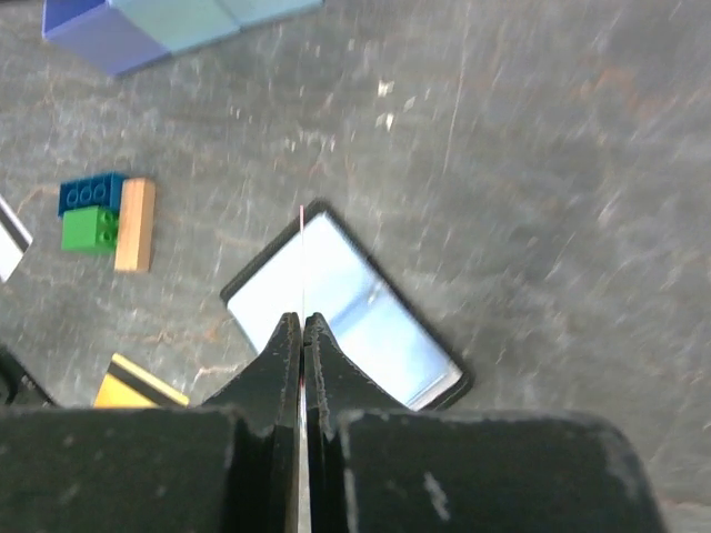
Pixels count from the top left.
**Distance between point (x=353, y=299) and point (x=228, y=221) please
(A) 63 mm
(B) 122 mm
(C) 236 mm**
(B) 122 mm

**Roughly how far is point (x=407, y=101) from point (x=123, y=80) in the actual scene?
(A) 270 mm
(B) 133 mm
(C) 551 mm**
(A) 270 mm

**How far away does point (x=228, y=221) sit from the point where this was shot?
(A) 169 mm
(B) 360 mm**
(B) 360 mm

